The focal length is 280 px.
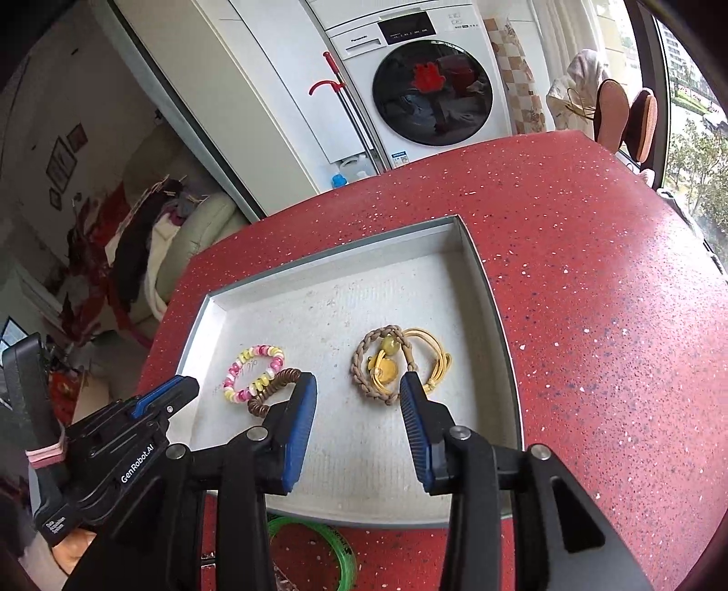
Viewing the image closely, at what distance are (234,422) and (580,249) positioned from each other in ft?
1.10

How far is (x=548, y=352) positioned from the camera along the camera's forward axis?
15.1cm

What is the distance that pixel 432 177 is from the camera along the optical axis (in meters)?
0.32

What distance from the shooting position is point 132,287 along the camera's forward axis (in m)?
0.91

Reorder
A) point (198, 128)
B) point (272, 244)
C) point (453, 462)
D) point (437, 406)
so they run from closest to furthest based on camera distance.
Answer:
point (453, 462) → point (437, 406) → point (272, 244) → point (198, 128)

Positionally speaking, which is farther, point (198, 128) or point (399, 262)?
point (198, 128)

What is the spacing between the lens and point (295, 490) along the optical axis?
0.16m

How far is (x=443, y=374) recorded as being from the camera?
0.17 metres

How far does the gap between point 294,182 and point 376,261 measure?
34.53 inches

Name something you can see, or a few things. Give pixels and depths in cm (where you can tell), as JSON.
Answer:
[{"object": "braided bands", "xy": [364, 364]}, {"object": "tray", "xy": [496, 318], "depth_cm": 14.6}]

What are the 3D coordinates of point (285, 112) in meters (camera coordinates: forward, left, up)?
(0.859, 0.274, 0.769)

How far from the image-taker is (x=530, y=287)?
0.18m

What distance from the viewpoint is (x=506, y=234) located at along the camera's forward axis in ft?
0.72

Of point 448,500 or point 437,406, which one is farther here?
point 448,500

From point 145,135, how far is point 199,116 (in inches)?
52.67

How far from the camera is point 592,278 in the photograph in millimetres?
159

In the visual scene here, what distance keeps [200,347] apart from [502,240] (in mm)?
327

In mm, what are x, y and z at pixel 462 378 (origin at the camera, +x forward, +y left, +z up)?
(166, -68, -43)
